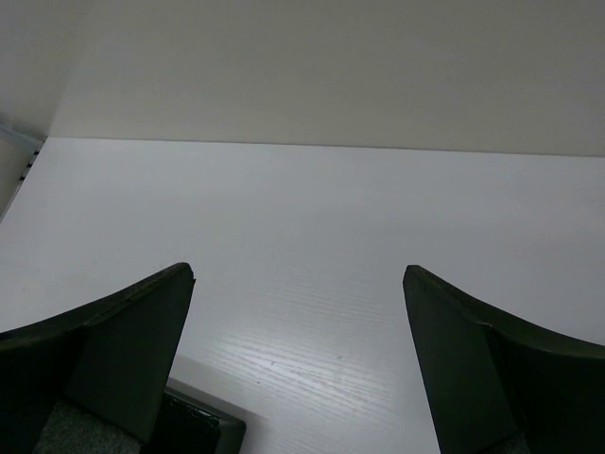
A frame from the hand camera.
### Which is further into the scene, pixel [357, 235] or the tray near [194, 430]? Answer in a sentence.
From the camera's viewpoint, the farther of pixel [357, 235] and the tray near [194, 430] is pixel [357, 235].

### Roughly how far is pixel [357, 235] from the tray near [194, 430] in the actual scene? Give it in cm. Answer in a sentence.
The real-world distance between pixel [357, 235] and the tray near [194, 430] is approximately 25.2 centimetres.

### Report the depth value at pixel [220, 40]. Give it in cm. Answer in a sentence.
The range from the camera to pixel [220, 40] is 33.4 centimetres.

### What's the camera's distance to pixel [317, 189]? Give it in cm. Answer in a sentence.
The estimated depth of pixel [317, 189] from the camera is 45.0 centimetres.

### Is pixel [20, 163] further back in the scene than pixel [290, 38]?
Yes.

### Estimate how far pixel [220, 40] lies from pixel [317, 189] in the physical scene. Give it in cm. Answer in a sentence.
From pixel [317, 189] to pixel [220, 40] it is 19.2 centimetres.

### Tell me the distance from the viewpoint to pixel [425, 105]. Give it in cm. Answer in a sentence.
The photo places pixel [425, 105] at a depth of 34.5 centimetres.

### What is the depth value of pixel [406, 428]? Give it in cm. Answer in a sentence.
The z-distance from the camera to pixel [406, 428] is 32.5 centimetres.

